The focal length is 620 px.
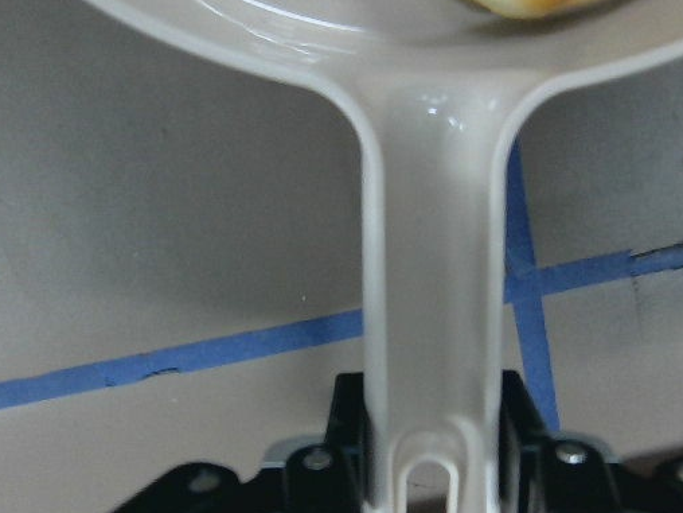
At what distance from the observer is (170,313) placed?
20.6cm

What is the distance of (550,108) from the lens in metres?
0.20

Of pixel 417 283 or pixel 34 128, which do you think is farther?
pixel 34 128

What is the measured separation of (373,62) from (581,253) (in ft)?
0.31

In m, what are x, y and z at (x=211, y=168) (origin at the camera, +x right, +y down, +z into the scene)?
(-0.040, -0.027, 0.199)

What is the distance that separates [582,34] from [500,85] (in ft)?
0.11

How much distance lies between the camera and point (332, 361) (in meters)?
0.21

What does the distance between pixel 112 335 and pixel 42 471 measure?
0.06m

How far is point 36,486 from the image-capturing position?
220 millimetres

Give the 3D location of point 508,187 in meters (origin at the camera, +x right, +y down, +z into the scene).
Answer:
(0.055, -0.022, 0.201)

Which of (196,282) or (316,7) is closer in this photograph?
(316,7)

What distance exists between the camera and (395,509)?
148mm

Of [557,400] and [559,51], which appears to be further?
[557,400]

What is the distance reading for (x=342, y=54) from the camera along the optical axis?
0.563 feet

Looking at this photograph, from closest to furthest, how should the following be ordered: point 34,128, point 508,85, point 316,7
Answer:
1. point 508,85
2. point 316,7
3. point 34,128

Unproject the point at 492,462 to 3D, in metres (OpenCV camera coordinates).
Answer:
(0.035, 0.047, 0.139)

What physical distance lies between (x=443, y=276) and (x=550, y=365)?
0.272 ft

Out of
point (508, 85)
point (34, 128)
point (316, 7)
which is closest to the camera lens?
point (508, 85)

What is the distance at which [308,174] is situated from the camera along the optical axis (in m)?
0.20

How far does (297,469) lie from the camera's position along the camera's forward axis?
106 millimetres

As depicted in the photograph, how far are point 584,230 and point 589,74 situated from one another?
0.07 metres

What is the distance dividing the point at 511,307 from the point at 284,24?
0.12 m

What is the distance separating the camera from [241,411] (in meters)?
0.21
